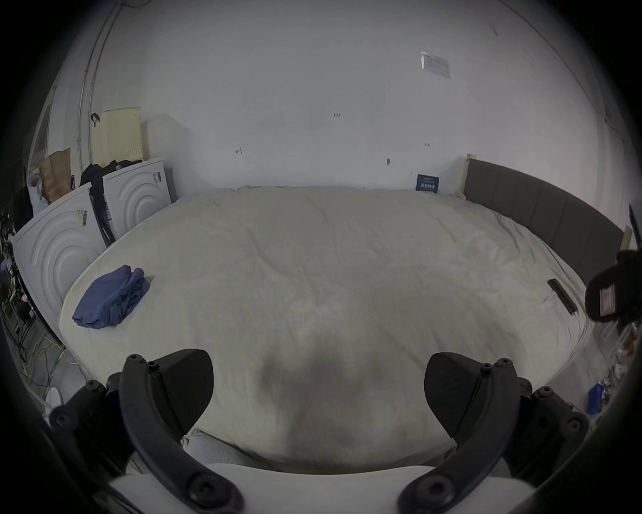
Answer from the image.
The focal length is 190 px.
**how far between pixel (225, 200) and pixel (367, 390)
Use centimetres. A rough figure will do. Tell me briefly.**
Roughly 97 cm.

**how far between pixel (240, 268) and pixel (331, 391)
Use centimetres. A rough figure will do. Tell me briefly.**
Somewhere around 30 cm.

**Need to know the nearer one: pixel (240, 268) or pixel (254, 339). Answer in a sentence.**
Pixel (254, 339) sits closer.

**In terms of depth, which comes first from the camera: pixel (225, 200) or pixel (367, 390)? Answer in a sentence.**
Pixel (367, 390) is the nearer one.

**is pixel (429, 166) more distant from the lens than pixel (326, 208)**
Yes.

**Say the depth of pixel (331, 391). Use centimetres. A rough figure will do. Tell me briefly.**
19 cm.

